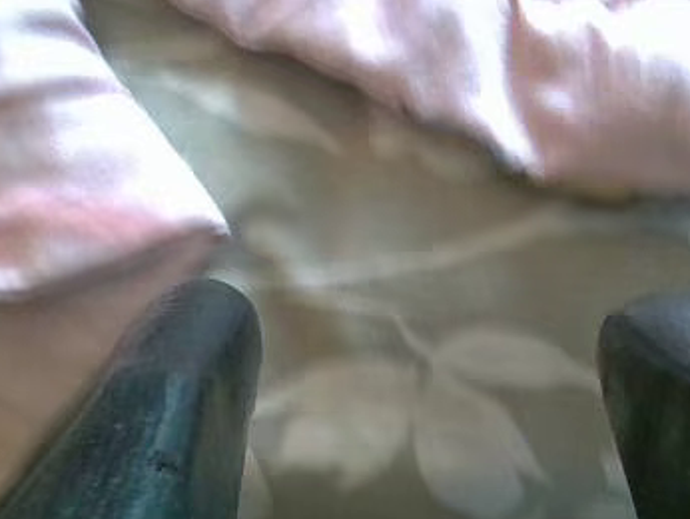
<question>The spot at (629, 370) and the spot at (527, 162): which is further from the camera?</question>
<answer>The farther one is the spot at (527, 162).</answer>
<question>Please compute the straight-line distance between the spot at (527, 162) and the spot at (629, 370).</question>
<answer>approx 10.6 cm</answer>
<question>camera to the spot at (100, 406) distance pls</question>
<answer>I'd say 6.8 cm.</answer>
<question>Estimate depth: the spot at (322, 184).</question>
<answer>Somewhere near 20.7 cm.</answer>
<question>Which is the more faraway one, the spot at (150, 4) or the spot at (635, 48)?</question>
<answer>The spot at (150, 4) is further away.</answer>
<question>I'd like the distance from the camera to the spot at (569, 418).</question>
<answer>Somewhere near 20.3 cm.</answer>
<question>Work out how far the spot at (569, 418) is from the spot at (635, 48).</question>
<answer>It's about 9.1 cm.</answer>
